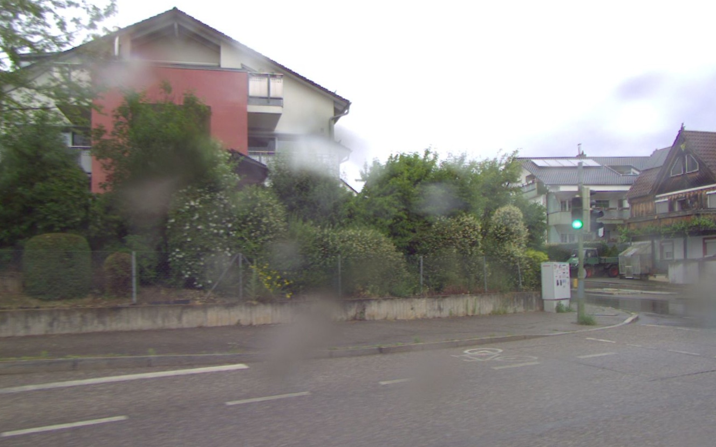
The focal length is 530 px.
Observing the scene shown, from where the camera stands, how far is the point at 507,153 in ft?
64.5

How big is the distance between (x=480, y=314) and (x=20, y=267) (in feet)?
35.5

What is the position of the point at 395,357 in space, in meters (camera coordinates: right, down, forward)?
(0.53, 1.88, 7.76)

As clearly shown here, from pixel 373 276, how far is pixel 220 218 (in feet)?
14.1

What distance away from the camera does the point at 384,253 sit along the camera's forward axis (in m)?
13.8

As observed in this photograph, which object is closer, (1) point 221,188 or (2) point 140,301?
(2) point 140,301

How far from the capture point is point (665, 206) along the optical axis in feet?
124

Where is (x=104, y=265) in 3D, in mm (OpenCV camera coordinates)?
(-4977, 780, 9963)

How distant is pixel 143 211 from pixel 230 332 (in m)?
4.04

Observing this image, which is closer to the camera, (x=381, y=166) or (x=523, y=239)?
(x=381, y=166)

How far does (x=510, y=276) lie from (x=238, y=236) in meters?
8.80

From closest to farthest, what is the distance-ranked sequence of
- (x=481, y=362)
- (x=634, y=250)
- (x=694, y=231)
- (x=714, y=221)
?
(x=481, y=362) < (x=714, y=221) < (x=694, y=231) < (x=634, y=250)

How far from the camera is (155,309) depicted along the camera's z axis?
9859 mm

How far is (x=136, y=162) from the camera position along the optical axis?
11.1 metres

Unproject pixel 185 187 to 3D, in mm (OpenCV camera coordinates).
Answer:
(-3567, -718, 10718)

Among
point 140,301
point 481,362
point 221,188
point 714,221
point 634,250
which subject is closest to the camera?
point 481,362

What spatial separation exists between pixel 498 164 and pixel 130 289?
13.8 meters

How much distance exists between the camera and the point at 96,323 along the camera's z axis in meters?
9.20

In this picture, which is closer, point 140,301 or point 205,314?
point 140,301

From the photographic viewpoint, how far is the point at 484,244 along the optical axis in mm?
17387

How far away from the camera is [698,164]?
3564cm

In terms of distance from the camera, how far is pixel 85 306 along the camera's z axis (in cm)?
911

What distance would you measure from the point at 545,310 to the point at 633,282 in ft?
71.9
